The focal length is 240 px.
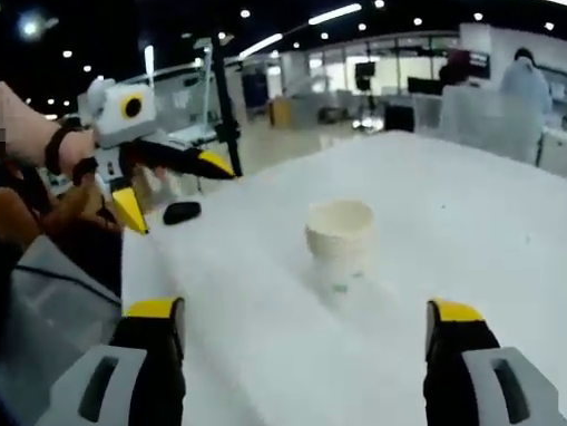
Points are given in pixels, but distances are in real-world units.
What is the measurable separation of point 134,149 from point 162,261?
218mm

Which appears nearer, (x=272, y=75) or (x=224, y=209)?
(x=224, y=209)

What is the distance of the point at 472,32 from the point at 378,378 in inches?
211.80

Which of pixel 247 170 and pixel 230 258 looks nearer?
pixel 230 258

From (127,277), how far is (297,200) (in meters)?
0.39

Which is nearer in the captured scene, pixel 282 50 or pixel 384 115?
pixel 384 115

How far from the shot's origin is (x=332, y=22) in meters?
4.01

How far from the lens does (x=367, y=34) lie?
401.1 centimetres

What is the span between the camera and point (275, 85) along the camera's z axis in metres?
4.71

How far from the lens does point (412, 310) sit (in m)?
0.23

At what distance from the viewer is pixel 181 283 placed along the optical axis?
32.9 centimetres

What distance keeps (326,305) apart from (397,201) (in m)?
0.29

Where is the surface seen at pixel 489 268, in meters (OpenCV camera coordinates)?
(0.298, 0.089, 0.242)

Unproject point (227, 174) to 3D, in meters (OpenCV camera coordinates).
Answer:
(-0.061, -0.041, 0.249)

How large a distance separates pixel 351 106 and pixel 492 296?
5406 mm

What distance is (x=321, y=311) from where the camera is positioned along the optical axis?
260mm

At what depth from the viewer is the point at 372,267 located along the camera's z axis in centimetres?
31.0

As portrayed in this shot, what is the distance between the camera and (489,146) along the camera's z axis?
2.185 ft

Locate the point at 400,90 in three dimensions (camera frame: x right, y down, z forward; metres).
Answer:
(2.582, -2.715, 4.306)

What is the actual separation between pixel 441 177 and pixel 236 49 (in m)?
5.70

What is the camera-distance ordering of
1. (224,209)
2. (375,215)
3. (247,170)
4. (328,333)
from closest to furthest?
(328,333) → (375,215) → (224,209) → (247,170)

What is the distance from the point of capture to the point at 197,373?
0.20m

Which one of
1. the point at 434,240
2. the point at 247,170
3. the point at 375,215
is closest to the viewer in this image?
the point at 434,240
